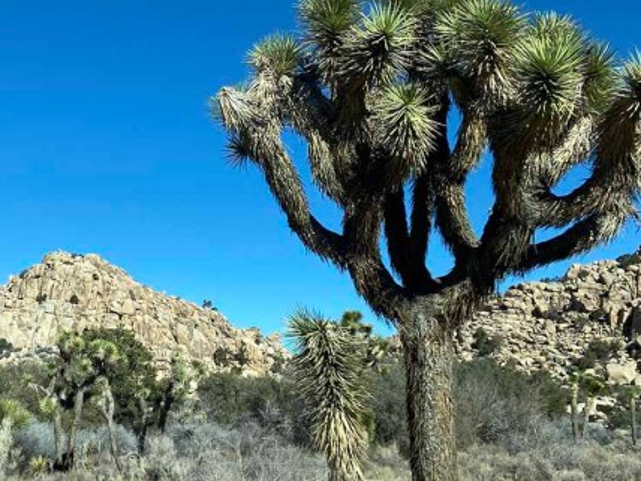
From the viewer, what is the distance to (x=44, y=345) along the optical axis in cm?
5498

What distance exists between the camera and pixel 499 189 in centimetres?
695

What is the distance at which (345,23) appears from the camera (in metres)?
7.92

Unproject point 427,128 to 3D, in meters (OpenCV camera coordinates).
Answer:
(1.05, -1.10, 7.06)

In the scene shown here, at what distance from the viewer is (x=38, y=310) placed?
5823 centimetres

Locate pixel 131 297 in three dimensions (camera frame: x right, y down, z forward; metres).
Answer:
(-17.10, 5.13, 63.60)

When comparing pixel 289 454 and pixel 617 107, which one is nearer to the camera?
pixel 617 107

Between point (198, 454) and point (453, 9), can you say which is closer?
point (453, 9)

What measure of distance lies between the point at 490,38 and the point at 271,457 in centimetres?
1201

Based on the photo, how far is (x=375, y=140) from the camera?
7.74 metres

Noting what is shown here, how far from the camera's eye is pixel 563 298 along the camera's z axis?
57636 millimetres

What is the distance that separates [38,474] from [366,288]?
14455 mm

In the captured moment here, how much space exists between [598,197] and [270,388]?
2602cm

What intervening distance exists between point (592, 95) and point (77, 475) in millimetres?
15836

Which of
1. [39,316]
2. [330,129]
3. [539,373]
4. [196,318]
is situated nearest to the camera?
[330,129]

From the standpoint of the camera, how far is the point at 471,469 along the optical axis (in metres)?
18.4

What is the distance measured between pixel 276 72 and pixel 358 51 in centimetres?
143

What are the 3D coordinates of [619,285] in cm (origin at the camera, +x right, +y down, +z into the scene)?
(2271, 343, 5482)

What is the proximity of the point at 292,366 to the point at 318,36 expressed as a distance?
3.66 m

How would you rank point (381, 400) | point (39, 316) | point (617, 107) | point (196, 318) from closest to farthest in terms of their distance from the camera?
point (617, 107), point (381, 400), point (39, 316), point (196, 318)

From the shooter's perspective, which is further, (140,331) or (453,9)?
(140,331)

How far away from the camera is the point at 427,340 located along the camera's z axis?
6.97 m

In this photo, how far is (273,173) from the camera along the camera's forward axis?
7.93m
